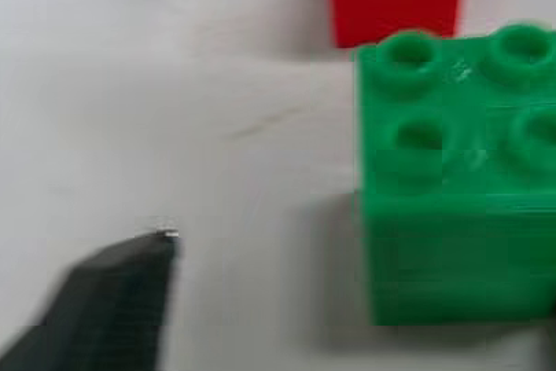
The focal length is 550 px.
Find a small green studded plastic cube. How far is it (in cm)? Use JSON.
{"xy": [489, 188], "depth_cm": 7.0}
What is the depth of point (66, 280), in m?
0.072
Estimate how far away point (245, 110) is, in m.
0.127
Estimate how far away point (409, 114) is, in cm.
7.6
